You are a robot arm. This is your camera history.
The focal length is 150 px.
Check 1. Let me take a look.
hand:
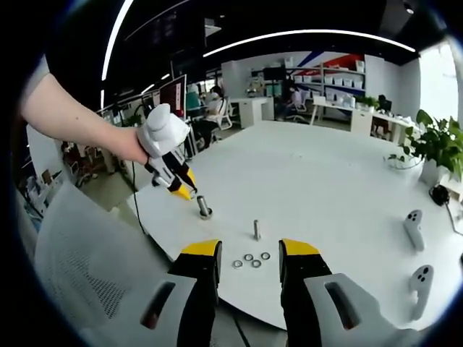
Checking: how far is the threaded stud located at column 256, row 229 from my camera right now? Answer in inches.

11.7 inches.

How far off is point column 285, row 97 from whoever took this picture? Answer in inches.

168.3 inches.

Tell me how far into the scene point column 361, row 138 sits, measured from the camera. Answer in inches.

31.4 inches.

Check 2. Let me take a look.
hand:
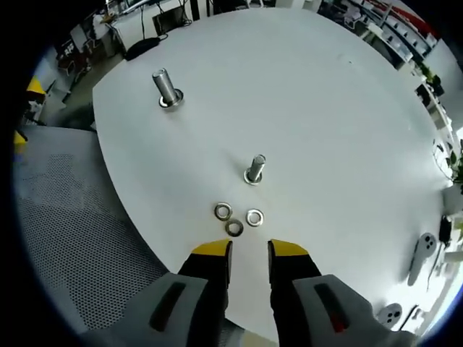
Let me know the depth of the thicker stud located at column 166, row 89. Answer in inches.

6.1 inches.

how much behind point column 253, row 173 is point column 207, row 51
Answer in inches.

3.4 inches.

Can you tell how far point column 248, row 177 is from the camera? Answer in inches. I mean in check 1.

21.1 inches.

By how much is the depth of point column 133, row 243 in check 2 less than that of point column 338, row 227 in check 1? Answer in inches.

6.0 inches.

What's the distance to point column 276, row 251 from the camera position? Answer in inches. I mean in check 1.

11.1 inches.

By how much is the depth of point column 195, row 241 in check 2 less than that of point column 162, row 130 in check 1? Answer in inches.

1.9 inches.

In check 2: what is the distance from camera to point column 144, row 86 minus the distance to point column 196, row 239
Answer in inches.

2.2 inches.

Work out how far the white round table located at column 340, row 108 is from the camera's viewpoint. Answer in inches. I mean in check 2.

8.2 inches.

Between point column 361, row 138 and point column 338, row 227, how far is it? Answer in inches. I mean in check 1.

33.3 inches.

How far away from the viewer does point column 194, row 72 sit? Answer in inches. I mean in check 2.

8.5 inches.

